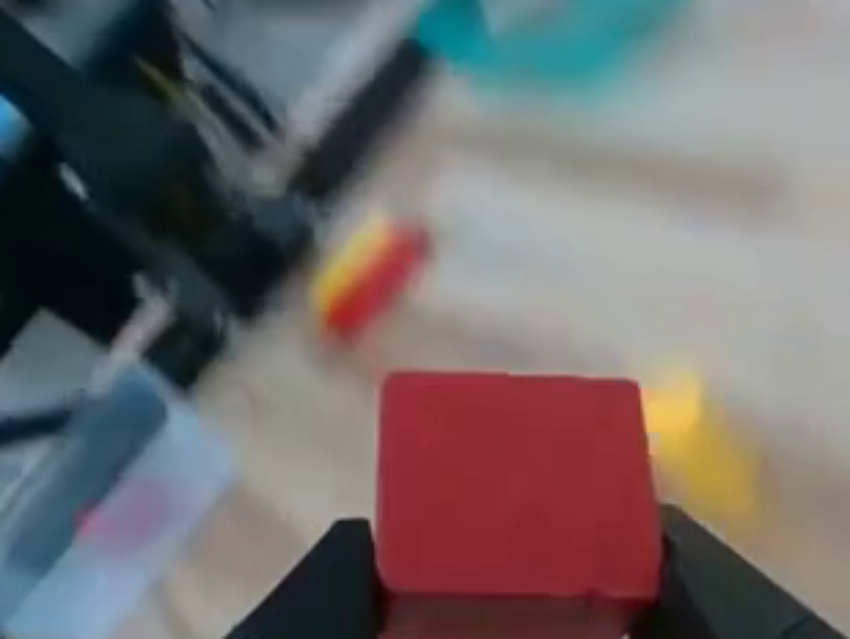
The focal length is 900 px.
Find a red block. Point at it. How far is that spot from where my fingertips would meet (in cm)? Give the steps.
Where the fingertips would meet: at (470, 557), depth ≈ 10.9 cm
Red block: at (518, 532), depth ≈ 9.1 cm
Ahead = object depth - fingertip depth = 9.1 - 10.9 = -1.8 cm
Right of the fingertips ≈ 0.3 cm
Down from the fingertips ≈ -0.6 cm
Straight-line distance = √(ahead² + right² + down²) = √((-1.8)² + 0.3² + (-0.6)²) = 1.9 cm
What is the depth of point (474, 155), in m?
0.630
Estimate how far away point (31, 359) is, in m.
1.067
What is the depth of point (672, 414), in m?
0.333
